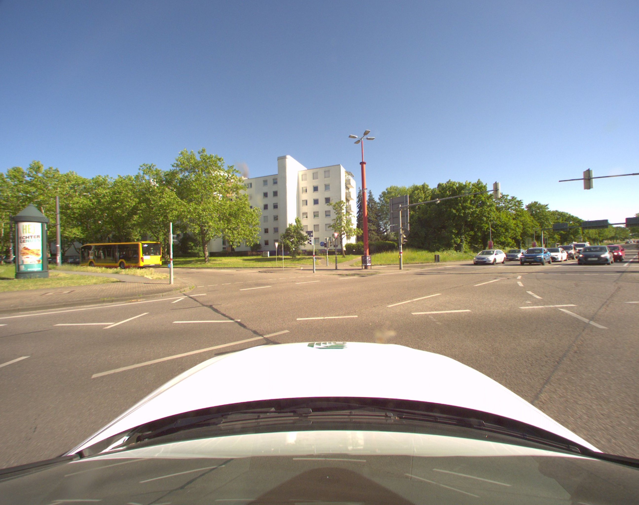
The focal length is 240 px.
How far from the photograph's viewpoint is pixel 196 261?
4247 cm

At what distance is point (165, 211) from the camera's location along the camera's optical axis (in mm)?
28060

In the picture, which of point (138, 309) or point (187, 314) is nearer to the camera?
point (187, 314)

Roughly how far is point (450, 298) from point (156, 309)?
9.24 meters

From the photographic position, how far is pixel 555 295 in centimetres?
753

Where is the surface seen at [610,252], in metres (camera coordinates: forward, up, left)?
(18.22, -0.09, -21.84)

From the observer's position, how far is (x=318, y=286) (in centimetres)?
1133

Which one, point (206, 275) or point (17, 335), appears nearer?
point (17, 335)

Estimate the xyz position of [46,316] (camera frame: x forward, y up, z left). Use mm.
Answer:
(7122, -1916, 8274)

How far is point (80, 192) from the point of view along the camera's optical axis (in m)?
39.3

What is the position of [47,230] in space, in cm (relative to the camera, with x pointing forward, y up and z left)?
(1768, 149, 2042)

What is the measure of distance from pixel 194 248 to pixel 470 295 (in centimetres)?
5164

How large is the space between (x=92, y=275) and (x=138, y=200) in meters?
18.0

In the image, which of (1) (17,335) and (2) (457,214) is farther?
(2) (457,214)

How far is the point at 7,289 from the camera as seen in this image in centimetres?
1266

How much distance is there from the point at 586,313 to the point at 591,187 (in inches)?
586

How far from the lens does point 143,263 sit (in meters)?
27.1

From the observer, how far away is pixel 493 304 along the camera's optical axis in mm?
6452

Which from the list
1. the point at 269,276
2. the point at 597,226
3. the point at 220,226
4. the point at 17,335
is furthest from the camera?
the point at 597,226

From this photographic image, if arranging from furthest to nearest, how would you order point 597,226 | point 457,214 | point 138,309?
1. point 597,226
2. point 457,214
3. point 138,309

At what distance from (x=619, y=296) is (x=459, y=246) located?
38293 millimetres

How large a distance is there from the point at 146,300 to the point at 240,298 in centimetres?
389

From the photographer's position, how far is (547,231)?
71.8m
